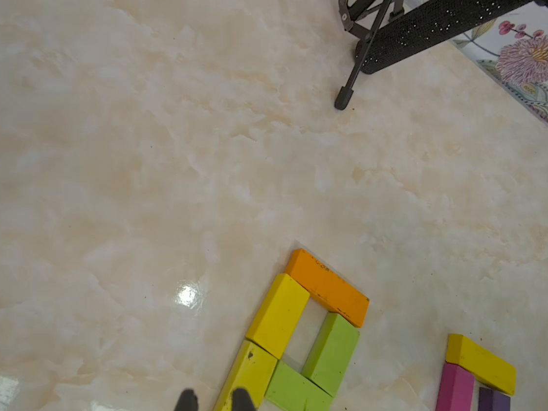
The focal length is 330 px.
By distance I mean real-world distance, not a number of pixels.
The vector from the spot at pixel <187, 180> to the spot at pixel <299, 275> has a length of 124 mm.
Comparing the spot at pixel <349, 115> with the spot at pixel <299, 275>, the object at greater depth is the spot at pixel <349, 115>.
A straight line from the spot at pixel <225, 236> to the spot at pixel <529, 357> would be 421 mm long.
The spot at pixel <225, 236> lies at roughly 278 mm from the camera.
